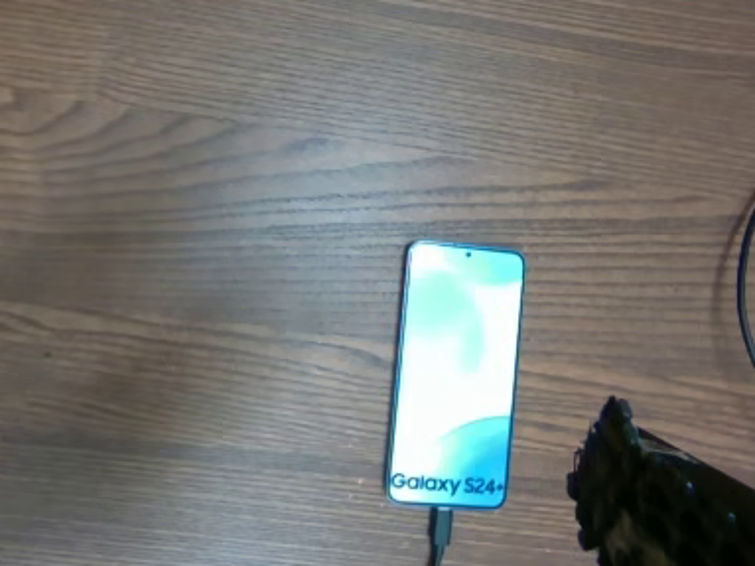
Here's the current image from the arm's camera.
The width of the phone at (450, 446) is 74 mm.
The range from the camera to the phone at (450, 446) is 386 mm.
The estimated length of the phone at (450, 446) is 157 mm.
